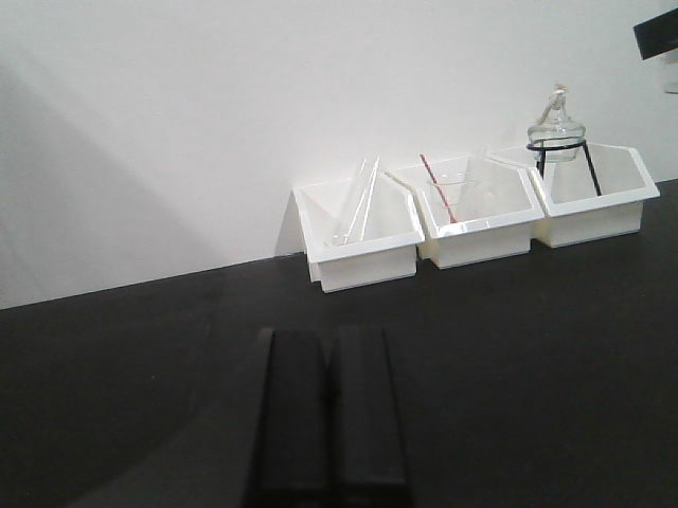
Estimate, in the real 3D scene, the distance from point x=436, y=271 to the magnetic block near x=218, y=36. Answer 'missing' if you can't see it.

missing

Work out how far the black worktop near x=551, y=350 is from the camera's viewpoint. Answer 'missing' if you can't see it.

The black worktop near x=551, y=350 sits about 48.5 centimetres away.

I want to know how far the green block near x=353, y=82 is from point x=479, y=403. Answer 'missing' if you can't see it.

missing

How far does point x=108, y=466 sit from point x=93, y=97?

~56.2 centimetres

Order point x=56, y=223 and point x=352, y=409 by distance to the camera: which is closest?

Closer: point x=352, y=409

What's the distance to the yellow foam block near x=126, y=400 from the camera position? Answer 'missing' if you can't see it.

missing

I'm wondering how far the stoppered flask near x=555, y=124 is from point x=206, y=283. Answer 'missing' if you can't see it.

I'd say 56.6 centimetres.

